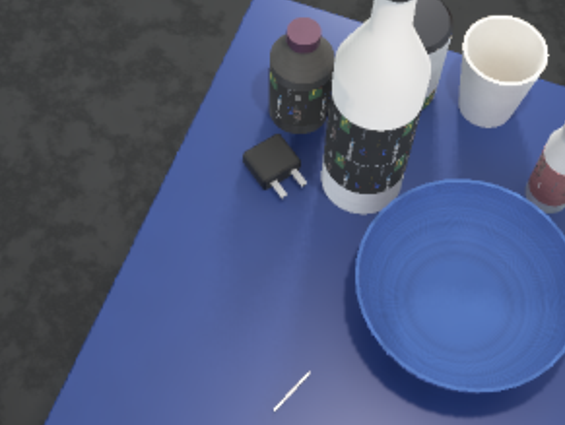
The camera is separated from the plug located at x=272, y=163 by 0.941 metres.
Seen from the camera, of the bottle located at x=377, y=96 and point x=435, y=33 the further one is point x=435, y=33.
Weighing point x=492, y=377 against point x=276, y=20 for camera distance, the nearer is point x=492, y=377.
